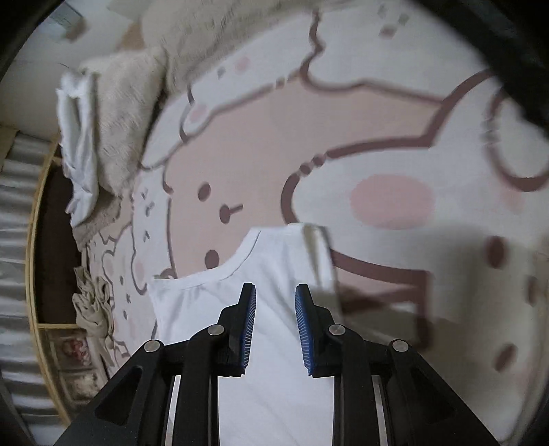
Depth comparison of the point at 394,133 and the fluffy cream blanket seen at 120,113: the farther is the fluffy cream blanket seen at 120,113.
The depth of the point at 94,255 is 0.485 meters.
The distance from the camera to the point at 267,157 comes out to 0.200 meters.
